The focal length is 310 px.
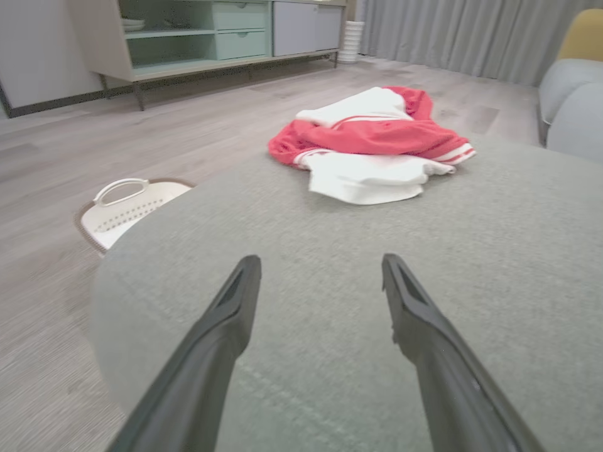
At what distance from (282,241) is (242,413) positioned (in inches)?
4.52

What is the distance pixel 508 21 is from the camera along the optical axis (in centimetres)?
278.5

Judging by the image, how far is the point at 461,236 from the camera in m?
0.222

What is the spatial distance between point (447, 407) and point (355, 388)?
0.338 feet

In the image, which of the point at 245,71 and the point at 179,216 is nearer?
the point at 179,216

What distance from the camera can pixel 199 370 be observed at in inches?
2.58

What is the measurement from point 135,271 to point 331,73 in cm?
280.1

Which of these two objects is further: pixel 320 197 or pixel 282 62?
pixel 282 62

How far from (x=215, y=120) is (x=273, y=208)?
147.6 centimetres

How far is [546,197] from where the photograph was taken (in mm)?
262

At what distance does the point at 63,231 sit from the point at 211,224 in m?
0.834

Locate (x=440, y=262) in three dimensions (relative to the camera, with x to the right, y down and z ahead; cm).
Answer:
(9.4, 2.5, 20.2)

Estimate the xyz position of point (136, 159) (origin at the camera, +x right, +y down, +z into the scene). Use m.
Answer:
(-0.630, -0.256, 1.219)

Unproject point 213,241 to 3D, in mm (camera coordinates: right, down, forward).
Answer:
(-66, 12, 237)

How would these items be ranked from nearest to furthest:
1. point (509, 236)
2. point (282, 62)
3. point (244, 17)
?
point (509, 236), point (244, 17), point (282, 62)

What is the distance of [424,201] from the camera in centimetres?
25.8

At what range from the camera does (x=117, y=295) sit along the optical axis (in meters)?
0.222

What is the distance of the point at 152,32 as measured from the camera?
1561 mm

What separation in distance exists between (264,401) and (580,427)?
15.1 centimetres

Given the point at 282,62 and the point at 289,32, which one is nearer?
the point at 289,32

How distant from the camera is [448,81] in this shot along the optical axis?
2673 millimetres

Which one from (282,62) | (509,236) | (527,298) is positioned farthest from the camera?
(282,62)

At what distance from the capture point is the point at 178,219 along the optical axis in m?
0.266
